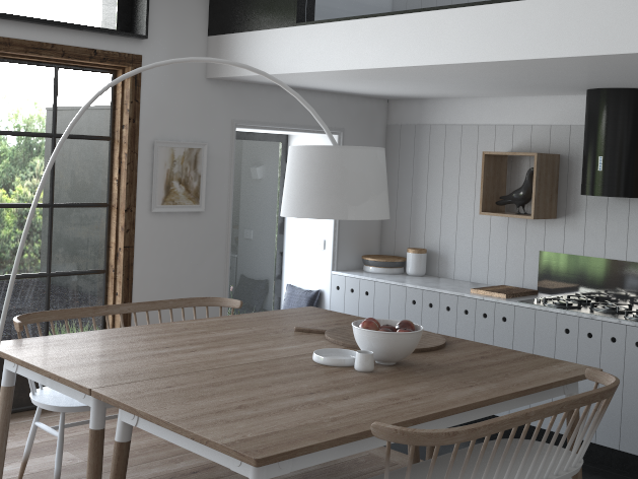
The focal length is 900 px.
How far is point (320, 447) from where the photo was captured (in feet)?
9.27

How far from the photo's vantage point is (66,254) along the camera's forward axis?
5.63m

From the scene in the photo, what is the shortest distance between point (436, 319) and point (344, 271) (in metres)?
1.02

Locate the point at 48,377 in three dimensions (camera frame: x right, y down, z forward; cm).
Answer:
(-106, 54, 353)

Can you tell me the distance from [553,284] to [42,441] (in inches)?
140

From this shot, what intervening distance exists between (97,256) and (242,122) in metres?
1.41

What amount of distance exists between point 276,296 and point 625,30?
4.22m

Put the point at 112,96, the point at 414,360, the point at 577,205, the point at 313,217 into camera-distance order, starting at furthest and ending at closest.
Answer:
1. the point at 577,205
2. the point at 112,96
3. the point at 414,360
4. the point at 313,217

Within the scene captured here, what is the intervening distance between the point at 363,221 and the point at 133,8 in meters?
2.64

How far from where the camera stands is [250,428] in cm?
293

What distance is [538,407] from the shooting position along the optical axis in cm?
315

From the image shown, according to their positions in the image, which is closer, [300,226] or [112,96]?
[112,96]

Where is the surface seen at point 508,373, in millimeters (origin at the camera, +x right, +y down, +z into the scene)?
(809, 570, 3892)

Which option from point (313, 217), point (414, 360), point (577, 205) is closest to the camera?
point (313, 217)

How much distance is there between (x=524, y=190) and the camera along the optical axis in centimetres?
629

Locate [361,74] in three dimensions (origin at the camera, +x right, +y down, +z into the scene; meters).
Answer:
(0.25, -1.00, 5.38)

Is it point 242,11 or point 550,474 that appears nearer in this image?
point 550,474

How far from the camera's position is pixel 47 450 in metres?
4.86

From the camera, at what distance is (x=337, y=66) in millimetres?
5187

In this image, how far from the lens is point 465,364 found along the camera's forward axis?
4.02 m

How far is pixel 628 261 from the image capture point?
599cm

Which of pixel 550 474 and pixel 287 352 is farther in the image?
pixel 287 352

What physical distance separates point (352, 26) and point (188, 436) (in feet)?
9.65
